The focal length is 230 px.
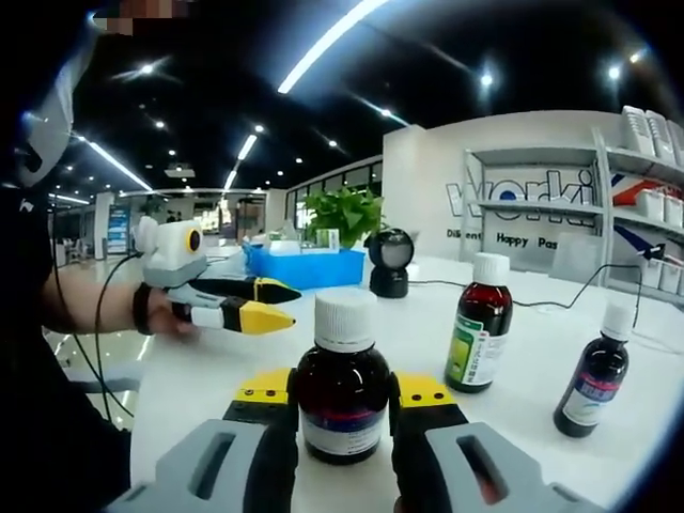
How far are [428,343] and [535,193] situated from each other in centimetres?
260.2

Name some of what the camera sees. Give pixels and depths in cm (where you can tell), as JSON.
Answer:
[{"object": "brown medicine bottle", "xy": [342, 393], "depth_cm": 8.2}, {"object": "small bottle", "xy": [594, 369]}, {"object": "green label", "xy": [478, 337], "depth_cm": 14.2}, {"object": "white table", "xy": [534, 428]}]

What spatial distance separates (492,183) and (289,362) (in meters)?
2.851

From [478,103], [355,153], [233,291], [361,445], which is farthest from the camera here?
[355,153]

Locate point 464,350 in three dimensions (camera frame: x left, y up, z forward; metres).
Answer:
(-0.087, -0.067, 0.150)

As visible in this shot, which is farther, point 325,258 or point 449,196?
point 449,196

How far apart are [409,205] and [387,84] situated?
1727mm

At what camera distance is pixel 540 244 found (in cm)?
179.6

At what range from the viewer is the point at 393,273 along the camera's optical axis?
43.8cm

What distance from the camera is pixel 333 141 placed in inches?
155.07

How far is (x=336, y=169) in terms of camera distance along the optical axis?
5385 millimetres

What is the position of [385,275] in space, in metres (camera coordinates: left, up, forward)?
(-0.067, -0.024, 0.442)

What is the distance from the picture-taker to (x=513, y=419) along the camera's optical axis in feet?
0.354

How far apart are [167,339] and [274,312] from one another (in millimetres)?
174

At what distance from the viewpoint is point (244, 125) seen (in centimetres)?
309.8

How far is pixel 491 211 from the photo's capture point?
2250mm

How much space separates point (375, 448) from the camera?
0.321 ft

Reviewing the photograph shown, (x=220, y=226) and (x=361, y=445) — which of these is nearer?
(x=361, y=445)
